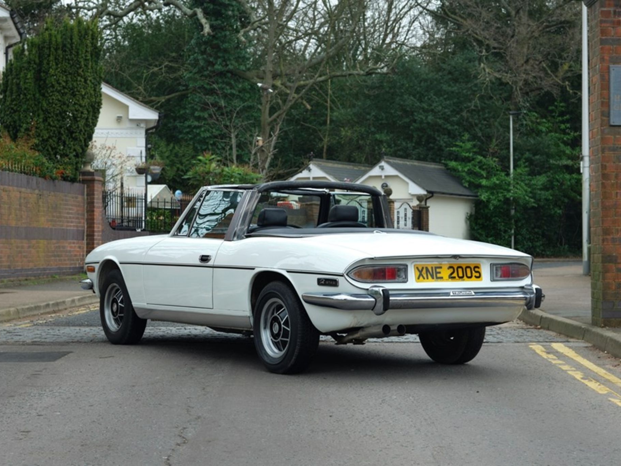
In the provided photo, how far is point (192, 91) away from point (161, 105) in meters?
3.33

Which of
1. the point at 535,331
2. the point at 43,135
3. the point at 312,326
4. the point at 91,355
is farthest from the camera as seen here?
the point at 43,135

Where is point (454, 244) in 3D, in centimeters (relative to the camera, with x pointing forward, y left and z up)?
(815, -115, -9)

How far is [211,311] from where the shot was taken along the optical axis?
350 inches

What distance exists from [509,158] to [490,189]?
3.04 m

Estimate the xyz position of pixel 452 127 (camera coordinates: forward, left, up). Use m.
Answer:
(53.75, -7.47, 5.53)

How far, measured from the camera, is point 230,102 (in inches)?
1935

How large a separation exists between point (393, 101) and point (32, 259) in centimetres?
3596

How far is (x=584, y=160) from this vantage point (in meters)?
26.6

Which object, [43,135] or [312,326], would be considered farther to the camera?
[43,135]

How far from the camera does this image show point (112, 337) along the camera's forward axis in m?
10.3

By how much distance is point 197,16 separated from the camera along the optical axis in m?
45.6

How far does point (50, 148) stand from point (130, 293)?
588 inches

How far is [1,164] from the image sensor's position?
2080 cm

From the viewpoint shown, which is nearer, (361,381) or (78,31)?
(361,381)

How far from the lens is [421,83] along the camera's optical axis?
54.3m

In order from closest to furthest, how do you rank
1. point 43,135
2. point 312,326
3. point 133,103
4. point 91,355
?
1. point 312,326
2. point 91,355
3. point 43,135
4. point 133,103

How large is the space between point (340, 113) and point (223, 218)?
1861 inches

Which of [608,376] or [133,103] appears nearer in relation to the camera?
[608,376]

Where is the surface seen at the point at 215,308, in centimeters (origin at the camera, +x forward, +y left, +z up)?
(884, 82, -66)

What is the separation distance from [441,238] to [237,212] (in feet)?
5.91

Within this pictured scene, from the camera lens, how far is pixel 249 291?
838 centimetres

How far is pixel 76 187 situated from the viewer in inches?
981
